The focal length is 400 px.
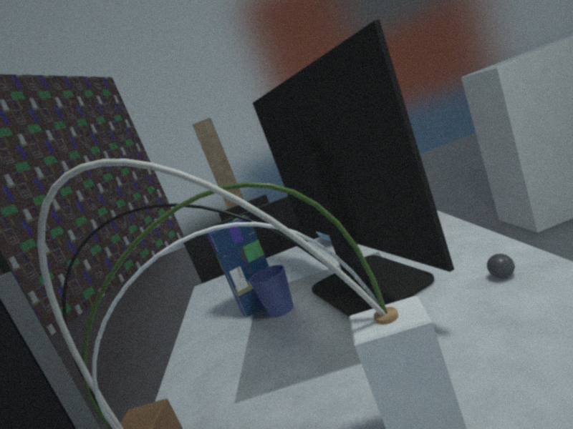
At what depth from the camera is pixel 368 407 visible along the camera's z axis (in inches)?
19.11

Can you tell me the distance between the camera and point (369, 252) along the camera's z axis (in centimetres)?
95.0

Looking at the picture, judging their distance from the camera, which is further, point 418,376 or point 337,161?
point 337,161

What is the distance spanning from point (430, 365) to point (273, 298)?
0.44 metres

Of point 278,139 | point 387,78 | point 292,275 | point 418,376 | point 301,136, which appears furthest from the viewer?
point 292,275

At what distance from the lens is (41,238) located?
351 mm

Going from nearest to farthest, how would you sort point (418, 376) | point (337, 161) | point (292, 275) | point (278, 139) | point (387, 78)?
1. point (418, 376)
2. point (387, 78)
3. point (337, 161)
4. point (278, 139)
5. point (292, 275)

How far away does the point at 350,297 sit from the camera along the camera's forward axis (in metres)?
0.74

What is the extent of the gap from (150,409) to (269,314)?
1.149ft

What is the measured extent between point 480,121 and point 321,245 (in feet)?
7.51

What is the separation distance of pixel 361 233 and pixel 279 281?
7.45 inches

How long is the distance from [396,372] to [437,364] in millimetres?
39

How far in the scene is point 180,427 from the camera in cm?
50.1

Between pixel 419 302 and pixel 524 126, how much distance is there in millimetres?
2077

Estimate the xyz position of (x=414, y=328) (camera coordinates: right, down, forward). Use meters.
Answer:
(0.116, 0.104, 0.362)

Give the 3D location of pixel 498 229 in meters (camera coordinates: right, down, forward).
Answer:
(1.277, 0.093, 2.403)

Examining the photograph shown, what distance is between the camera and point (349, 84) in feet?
1.79

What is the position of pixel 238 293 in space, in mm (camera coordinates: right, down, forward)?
(-100, 166, 839)

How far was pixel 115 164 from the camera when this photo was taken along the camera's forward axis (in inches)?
12.69

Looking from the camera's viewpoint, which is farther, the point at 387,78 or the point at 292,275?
the point at 292,275

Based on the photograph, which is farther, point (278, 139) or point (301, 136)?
point (278, 139)

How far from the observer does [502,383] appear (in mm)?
446

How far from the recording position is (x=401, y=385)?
377 millimetres
